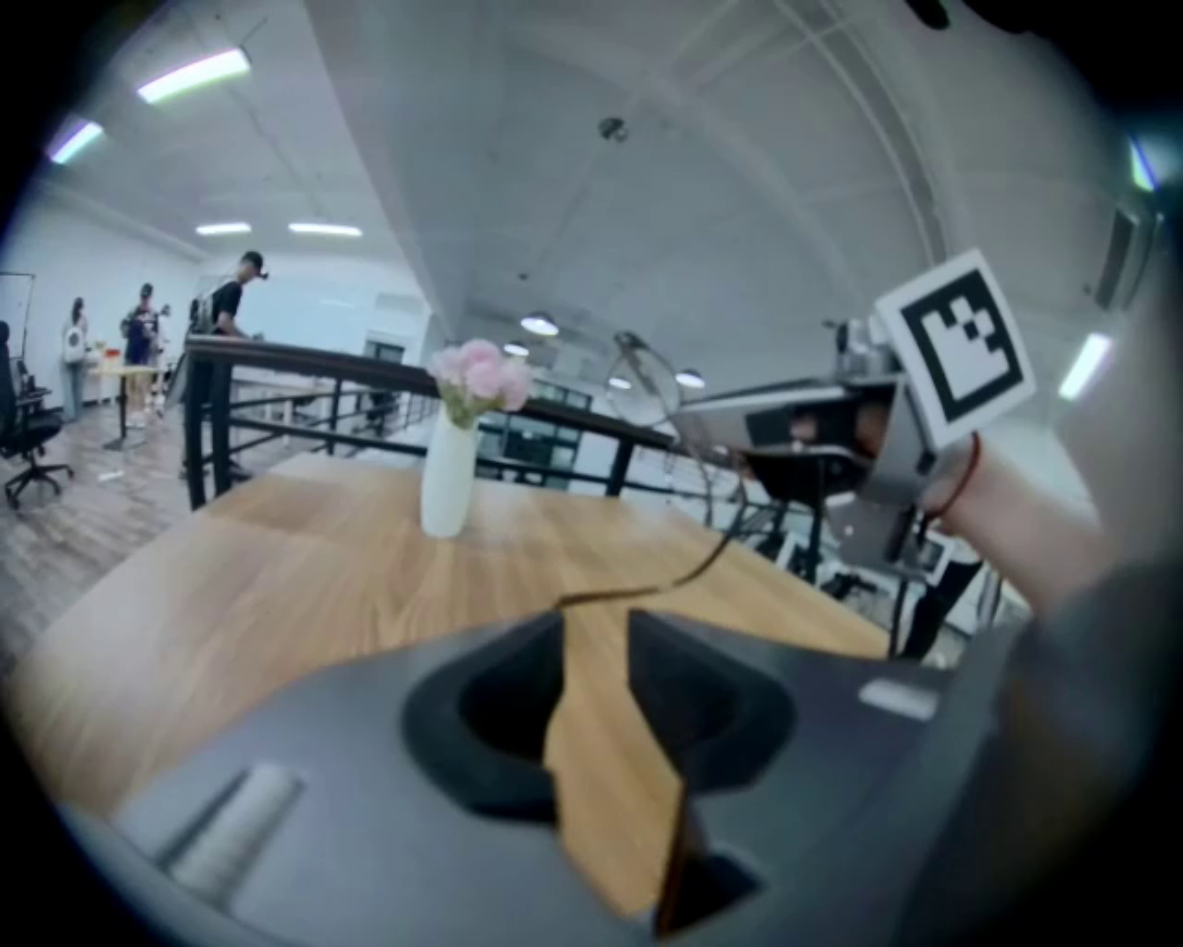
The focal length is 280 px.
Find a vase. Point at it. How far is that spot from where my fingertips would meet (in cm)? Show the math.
Where the fingertips would meet: pixel (612, 601), depth ≈ 11.0 cm
Vase: pixel (450, 472), depth ≈ 38.1 cm
Forward = object depth − fingertip depth = 38.1 − 11.0 = 27.1 cm
Right of the fingertips ≈ -21.7 cm
Down from the fingertips ≈ -5.5 cm
Straight-line distance = √(forward² + right² + down²) = √(27.1² + (-21.7)² + (-5.5)²) = 35.2 cm
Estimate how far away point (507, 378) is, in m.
0.325
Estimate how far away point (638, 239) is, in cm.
286.6
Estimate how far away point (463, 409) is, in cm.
35.3
